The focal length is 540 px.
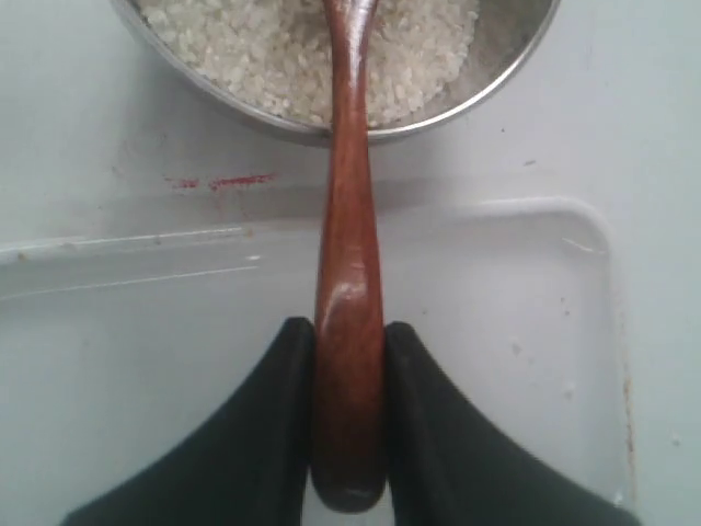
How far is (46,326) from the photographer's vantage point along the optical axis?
0.615 ft

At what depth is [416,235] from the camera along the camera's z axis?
0.224 metres

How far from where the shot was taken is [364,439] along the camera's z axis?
0.346ft

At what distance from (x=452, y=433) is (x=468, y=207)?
16.3 cm

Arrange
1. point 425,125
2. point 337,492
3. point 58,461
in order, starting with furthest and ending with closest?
point 58,461
point 425,125
point 337,492

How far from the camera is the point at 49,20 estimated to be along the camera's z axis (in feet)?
0.637

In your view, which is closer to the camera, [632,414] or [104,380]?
[104,380]

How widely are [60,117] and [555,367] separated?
22.2 cm

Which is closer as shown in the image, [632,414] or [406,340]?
[406,340]

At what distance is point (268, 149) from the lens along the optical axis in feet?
0.693

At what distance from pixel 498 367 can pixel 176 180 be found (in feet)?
0.498

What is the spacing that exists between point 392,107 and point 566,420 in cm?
16.2

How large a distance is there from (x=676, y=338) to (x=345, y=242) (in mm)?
217

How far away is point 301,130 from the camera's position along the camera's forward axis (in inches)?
5.77

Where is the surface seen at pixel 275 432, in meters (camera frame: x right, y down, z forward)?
(-0.011, 0.028, 0.078)

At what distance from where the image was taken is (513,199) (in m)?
0.238

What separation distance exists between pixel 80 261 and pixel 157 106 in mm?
62

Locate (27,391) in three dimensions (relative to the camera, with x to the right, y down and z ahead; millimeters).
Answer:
(-109, 52, 185)

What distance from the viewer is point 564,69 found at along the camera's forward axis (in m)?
0.249

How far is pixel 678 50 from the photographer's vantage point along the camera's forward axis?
0.268 metres

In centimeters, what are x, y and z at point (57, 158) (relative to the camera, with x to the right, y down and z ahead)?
(-10.3, -2.8, 19.2)

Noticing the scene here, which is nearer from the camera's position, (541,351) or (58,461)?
(58,461)

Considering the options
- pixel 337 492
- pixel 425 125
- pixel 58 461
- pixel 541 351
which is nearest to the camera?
pixel 337 492
